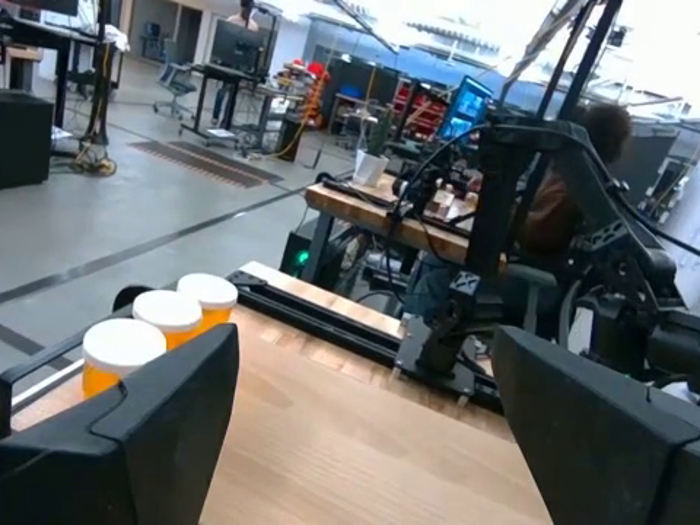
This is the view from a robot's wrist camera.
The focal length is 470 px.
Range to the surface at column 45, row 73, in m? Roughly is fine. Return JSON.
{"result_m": 4.3}
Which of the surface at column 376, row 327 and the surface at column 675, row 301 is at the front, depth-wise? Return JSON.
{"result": "surface at column 675, row 301"}
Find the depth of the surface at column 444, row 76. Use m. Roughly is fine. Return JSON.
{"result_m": 5.0}
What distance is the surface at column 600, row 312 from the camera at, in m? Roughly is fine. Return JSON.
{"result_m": 0.6}
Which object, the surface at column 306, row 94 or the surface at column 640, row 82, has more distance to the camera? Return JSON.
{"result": "surface at column 306, row 94"}
